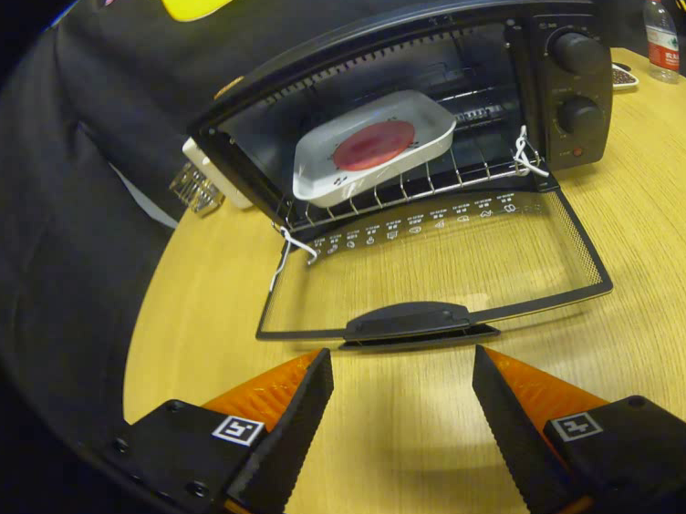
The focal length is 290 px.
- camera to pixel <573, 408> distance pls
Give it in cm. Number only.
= 6.4
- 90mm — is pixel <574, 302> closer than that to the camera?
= No
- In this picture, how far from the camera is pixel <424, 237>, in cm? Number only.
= 23.6
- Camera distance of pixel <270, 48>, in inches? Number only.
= 18.0
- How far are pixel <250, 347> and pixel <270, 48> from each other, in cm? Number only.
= 63.2
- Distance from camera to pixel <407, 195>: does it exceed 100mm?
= Yes
